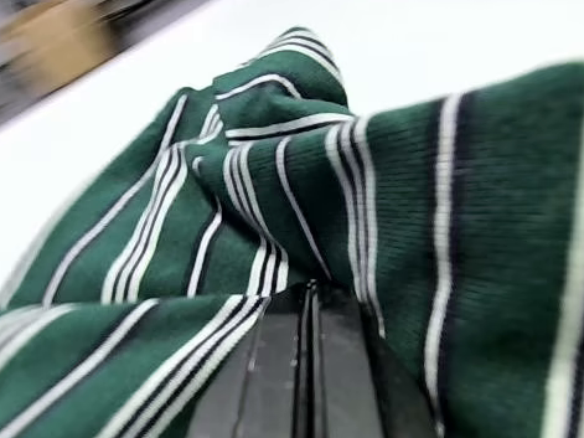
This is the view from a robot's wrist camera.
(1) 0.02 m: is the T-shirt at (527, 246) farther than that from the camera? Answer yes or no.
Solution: Yes.
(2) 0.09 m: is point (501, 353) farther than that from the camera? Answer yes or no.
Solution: No.
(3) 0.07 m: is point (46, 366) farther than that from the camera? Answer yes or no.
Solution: Yes.
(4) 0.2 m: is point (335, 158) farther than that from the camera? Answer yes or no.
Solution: No.
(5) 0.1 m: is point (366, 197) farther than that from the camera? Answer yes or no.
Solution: No.
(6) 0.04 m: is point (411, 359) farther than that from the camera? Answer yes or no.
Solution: Yes.
